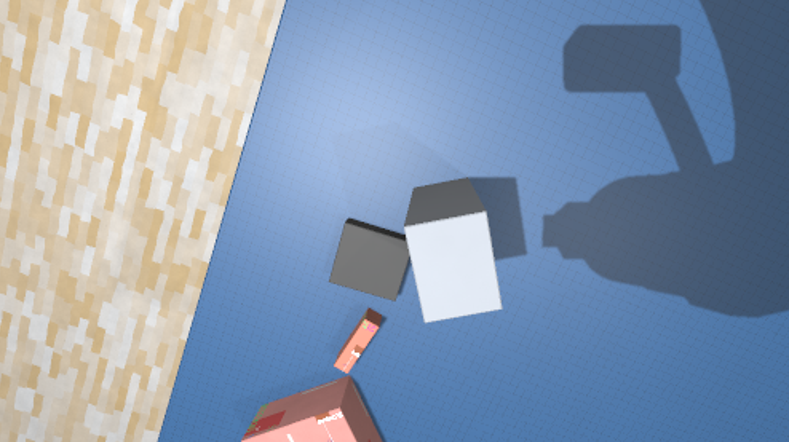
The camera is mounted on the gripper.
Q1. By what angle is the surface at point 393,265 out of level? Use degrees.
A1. 0

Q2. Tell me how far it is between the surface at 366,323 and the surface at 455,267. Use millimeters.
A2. 177

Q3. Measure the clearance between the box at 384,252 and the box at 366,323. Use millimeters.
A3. 22

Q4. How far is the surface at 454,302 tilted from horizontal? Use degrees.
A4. 0

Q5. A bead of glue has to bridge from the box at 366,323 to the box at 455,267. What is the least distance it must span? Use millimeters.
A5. 76

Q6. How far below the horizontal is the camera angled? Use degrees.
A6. 77

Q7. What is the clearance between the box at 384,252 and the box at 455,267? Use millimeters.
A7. 8

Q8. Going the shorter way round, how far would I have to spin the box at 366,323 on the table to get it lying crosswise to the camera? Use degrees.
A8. 58

